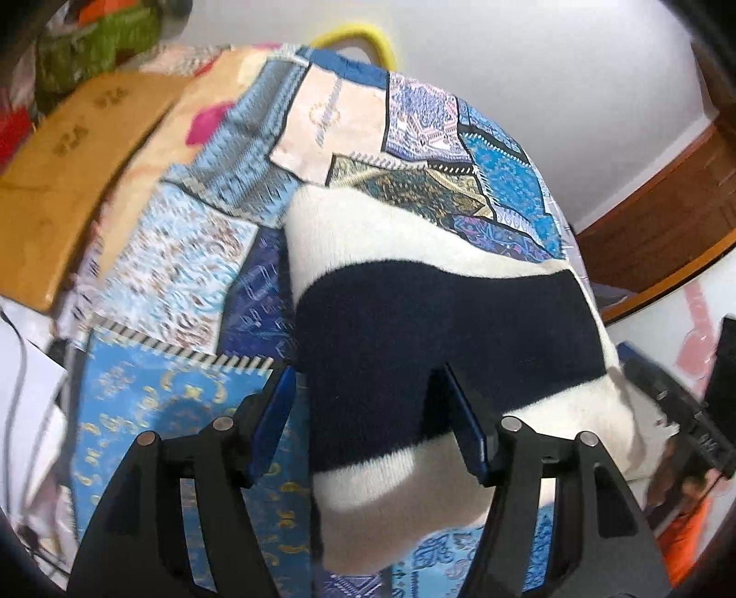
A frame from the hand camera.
1. What's the z-distance of the knitted garment near (441, 322) from the camera?
1) 142 millimetres
2) 81 millimetres
1) 142 millimetres
2. What's the z-distance of the bedspread near (175, 276) from the camera?
1) 189 millimetres
2) 121 millimetres
3) 295 millimetres
1) 189 millimetres
3. What's the z-distance of point (427, 144) from the camera?
1) 735 millimetres
2) 1161 millimetres
3) 465 millimetres
3) 465 millimetres
